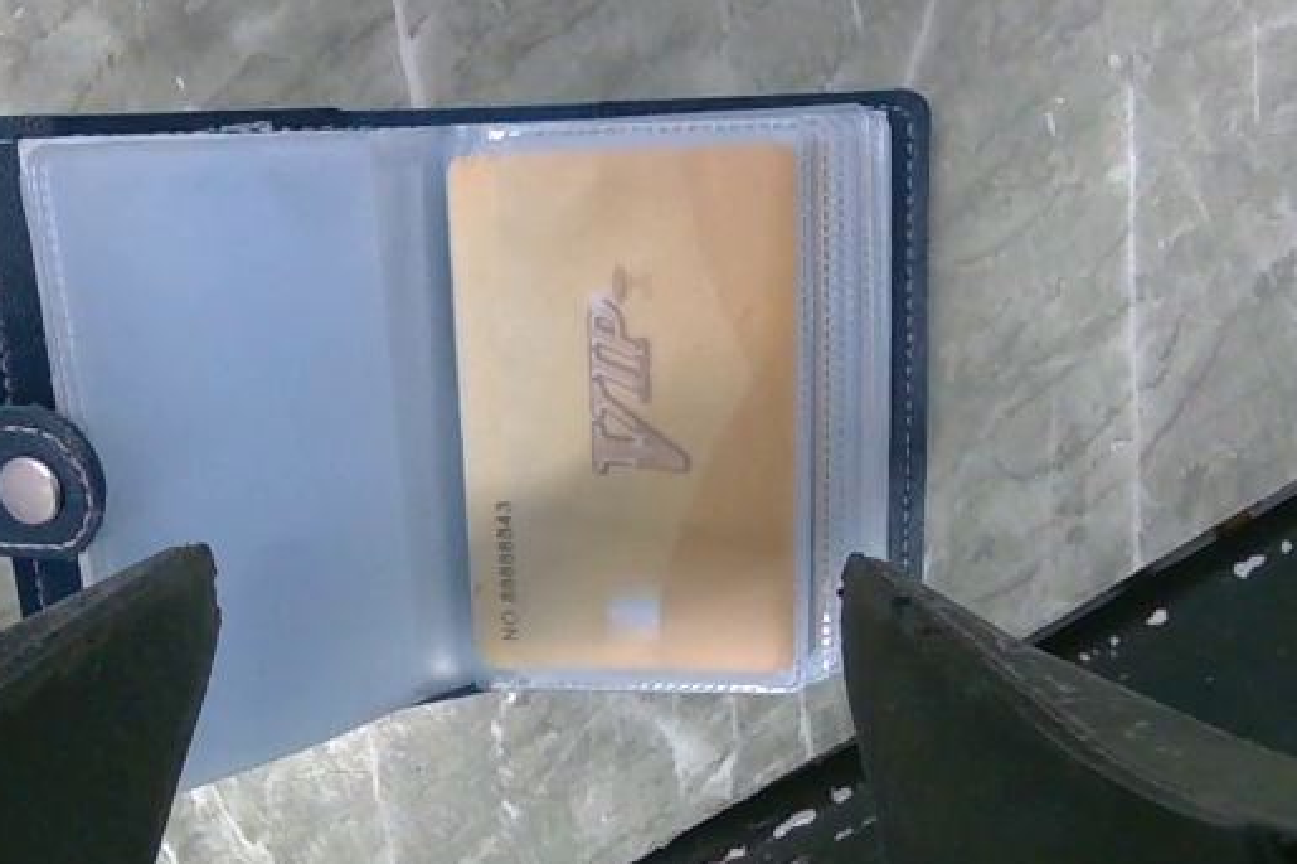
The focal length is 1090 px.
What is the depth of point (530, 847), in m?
0.217
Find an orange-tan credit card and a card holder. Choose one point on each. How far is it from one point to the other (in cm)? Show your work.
Orange-tan credit card: at (628, 248), depth ≈ 16.9 cm
Card holder: at (479, 361), depth ≈ 17.6 cm
Offset in the image plane ≈ 2.9 cm
Depth offset = 17.6 − 16.9 = 0.7 cm
Straight-line distance = √(offset in the image plane² + depth offset²) = √(2.9² + 0.7²) = 3.0 cm
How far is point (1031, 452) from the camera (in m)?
0.207
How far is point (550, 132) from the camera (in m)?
0.168
